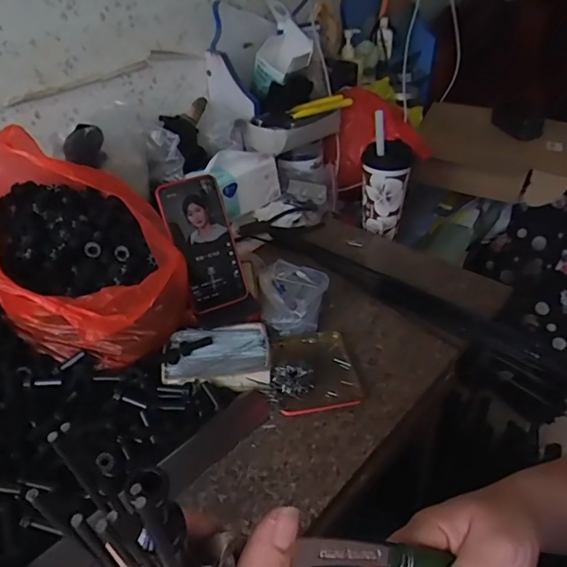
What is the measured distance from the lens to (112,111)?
759 millimetres

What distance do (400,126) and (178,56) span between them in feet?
1.456

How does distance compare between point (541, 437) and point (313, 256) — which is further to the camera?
point (541, 437)

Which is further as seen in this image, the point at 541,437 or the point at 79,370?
the point at 541,437

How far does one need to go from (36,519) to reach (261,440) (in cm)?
22.1

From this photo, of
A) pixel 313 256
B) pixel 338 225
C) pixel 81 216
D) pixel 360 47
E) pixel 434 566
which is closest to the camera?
pixel 434 566

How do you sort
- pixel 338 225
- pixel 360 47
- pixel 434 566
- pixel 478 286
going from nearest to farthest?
1. pixel 434 566
2. pixel 478 286
3. pixel 338 225
4. pixel 360 47

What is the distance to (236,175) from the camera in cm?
82.5

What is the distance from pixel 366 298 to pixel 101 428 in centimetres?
38.7

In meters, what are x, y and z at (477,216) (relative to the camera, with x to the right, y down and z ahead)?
(0.527, -0.183, 1.324)

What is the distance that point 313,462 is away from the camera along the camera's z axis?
1.665ft

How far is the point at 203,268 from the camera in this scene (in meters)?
0.609

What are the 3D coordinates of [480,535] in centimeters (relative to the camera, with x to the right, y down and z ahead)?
(10.4, 13.3, 25.7)

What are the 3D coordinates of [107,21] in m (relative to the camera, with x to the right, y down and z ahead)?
(-0.284, -0.424, 0.786)

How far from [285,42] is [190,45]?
7.26 inches

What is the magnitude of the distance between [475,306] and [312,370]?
0.271m

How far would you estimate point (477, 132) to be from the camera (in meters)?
1.157

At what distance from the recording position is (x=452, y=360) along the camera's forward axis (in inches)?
24.49

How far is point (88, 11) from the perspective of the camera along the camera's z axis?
0.759 metres

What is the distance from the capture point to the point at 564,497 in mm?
302

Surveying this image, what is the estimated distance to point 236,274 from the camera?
2.044ft

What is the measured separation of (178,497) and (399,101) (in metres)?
1.029

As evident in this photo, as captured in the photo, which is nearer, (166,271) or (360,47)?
(166,271)
